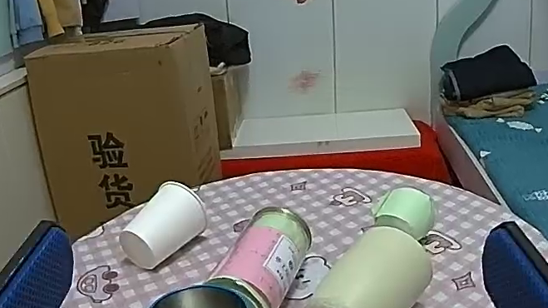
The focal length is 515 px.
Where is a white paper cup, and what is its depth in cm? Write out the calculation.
Pixel: (161, 234)
Opposite edges: (142, 207), (186, 246)
Span in the image = √((186 − 142)² + (246 − 207)²) = 59 px
Real span ≈ 6.4 cm
Depth = focal length × real span / span in the image = 515 × 6.4 / 59 = 55.9 cm
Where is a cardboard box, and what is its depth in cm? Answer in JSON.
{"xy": [129, 115], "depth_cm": 125.1}
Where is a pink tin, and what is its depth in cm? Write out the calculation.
Pixel: (265, 266)
Opposite edges: (233, 244), (291, 286)
Span in the image = √((291 − 233)² + (286 − 244)²) = 72 px
Real span ≈ 6.3 cm
Depth = focal length × real span / span in the image = 515 × 6.3 / 72 = 45.1 cm
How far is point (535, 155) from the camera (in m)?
1.308
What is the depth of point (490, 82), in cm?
161.7
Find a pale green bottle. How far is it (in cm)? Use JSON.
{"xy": [371, 277], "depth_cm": 37.5}
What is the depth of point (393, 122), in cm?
178.8
